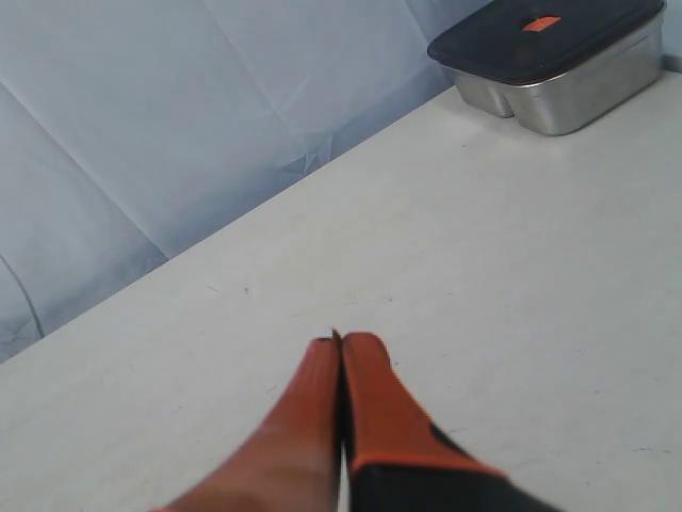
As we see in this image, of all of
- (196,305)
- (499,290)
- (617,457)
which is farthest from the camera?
(196,305)

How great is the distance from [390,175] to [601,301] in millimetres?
306

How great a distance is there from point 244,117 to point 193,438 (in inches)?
17.11

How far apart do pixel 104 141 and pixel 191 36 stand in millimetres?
175

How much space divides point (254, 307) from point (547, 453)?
12.19 inches

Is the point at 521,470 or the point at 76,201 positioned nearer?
the point at 521,470

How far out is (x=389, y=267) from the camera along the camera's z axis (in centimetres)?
47.5

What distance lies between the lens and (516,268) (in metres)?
0.403

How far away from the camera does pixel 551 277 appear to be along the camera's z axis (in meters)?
0.380

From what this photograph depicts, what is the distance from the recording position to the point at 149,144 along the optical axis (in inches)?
27.43

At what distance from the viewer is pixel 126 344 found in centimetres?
57.9

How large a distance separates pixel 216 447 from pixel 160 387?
0.119 meters

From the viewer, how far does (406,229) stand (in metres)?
0.509

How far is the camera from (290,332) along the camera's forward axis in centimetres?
46.5

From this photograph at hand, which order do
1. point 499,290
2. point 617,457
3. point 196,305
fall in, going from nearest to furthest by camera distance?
point 617,457
point 499,290
point 196,305

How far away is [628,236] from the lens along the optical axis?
1.243 feet

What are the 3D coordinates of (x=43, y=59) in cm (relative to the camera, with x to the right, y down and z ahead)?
(-34.5, -20.5, 61.8)

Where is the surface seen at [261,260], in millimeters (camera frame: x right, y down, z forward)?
(-87, 29, 587)

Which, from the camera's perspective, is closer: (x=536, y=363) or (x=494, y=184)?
(x=536, y=363)

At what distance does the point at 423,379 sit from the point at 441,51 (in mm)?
405

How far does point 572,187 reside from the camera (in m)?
0.448

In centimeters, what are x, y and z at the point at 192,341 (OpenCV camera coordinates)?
(-14.6, 10.6, 52.3)

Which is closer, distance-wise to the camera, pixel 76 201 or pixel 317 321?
pixel 317 321
